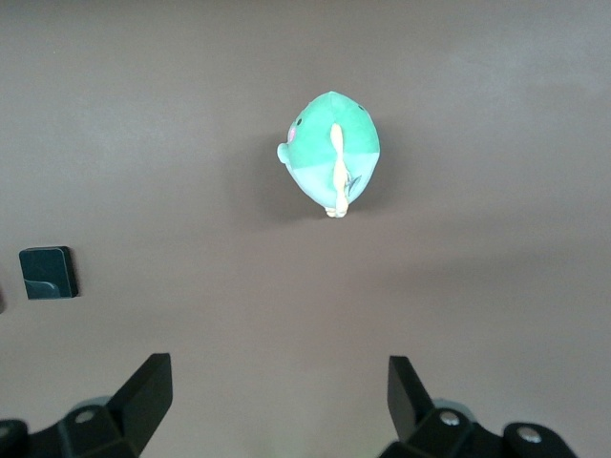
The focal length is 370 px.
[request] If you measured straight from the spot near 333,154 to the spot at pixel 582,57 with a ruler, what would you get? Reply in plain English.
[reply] Roughly 17 inches in a straight line.
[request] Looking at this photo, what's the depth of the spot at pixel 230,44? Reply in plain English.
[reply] Close to 21 inches.
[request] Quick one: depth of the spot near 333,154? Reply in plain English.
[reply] Maybe 15 inches.
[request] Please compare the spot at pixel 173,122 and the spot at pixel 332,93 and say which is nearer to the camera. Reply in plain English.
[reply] The spot at pixel 332,93 is the nearer one.
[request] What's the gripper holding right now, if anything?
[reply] Nothing, the jaws are empty.
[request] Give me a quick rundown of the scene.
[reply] A plain greyish-beige surface with a rounded mint-green and pale blue plush toy lying on it near the top middle. A small dark, squarish object sits off to the left, with a sliver of something dark at the left edge. Two black gripper jaws come in from the bottom corners.
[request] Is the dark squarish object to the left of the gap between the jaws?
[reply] Yes, it's over near the left side of the view.
